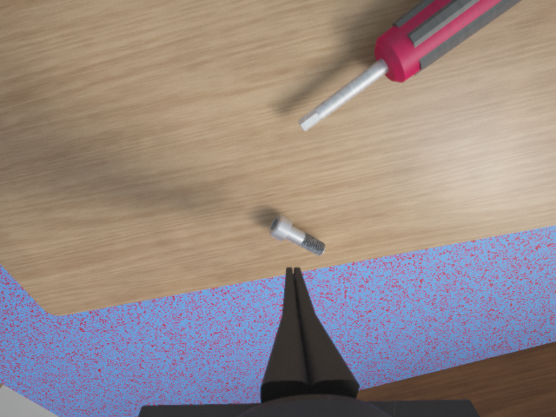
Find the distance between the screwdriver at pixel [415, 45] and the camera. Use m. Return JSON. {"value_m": 0.12}
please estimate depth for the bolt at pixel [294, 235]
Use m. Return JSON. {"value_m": 0.18}
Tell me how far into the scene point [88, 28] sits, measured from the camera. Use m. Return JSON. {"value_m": 0.13}
